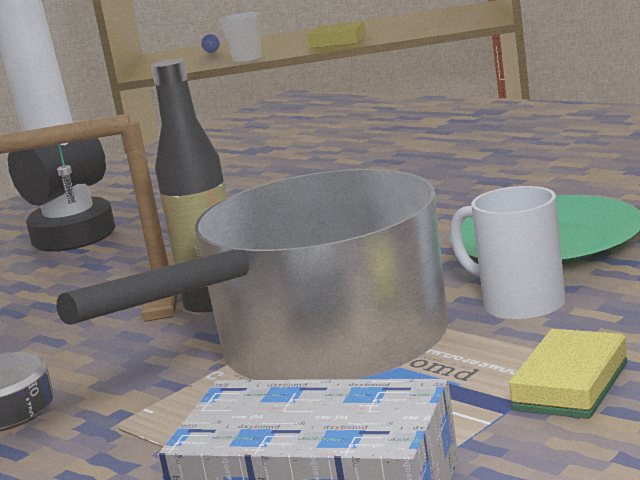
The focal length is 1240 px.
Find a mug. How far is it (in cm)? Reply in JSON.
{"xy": [514, 251], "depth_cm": 101.2}
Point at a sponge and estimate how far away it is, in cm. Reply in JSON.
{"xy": [569, 373], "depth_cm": 86.7}
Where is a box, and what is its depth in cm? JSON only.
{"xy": [316, 431], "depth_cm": 76.7}
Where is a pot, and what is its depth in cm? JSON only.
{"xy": [309, 289], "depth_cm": 93.9}
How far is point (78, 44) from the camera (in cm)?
324.6
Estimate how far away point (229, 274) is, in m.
0.93
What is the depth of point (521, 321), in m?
1.03
